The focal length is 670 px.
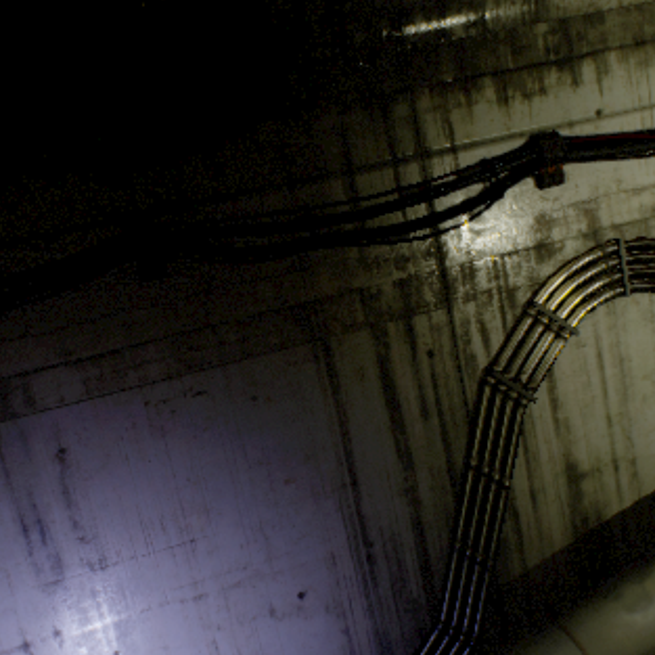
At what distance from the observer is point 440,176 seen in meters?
4.92

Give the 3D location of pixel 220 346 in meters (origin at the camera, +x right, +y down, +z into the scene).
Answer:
(-0.77, 0.13, 4.64)

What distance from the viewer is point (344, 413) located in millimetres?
4951

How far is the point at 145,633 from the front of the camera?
15.4 feet

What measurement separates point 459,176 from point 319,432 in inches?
83.5

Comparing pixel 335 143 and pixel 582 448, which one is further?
pixel 582 448

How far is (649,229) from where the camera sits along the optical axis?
551cm

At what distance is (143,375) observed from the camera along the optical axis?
4.50 metres

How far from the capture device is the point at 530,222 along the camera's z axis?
5209mm

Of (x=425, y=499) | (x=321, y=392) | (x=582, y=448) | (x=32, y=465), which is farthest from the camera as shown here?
(x=582, y=448)

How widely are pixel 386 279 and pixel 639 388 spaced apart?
2339mm

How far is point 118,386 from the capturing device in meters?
4.46

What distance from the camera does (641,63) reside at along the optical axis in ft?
17.5

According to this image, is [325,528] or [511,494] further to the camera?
[511,494]

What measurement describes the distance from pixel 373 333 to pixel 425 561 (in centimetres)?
185

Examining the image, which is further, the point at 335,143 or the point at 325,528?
the point at 325,528

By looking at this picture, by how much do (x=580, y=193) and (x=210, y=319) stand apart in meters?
2.96

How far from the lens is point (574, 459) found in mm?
5552

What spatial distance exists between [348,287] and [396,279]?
370mm

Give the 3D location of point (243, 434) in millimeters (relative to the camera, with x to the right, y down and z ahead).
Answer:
(-618, 766, 4754)

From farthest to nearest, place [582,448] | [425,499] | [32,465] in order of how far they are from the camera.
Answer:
1. [582,448]
2. [425,499]
3. [32,465]

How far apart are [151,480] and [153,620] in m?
1.05

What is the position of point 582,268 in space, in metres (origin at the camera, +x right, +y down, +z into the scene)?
(1.93, -0.45, 5.38)
